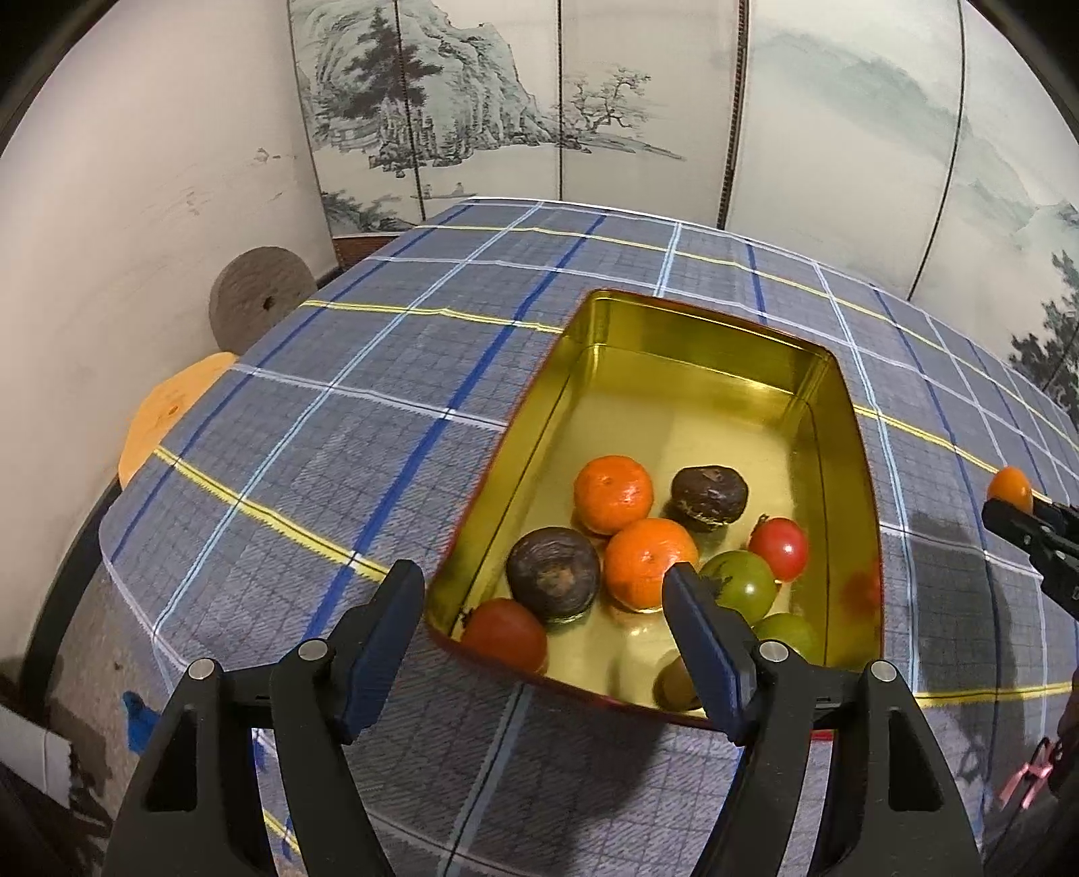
Explaining to a person looking back at the camera: is the dark brown wrinkled fruit near x=552, y=567 on their right or left relative to the green fruit near x=743, y=579? right
If a cloth were dragged sideways across the view toward the right, which would be the final one it met, the dark brown wrinkled fruit near x=552, y=567 or the green fruit near x=743, y=579? the green fruit
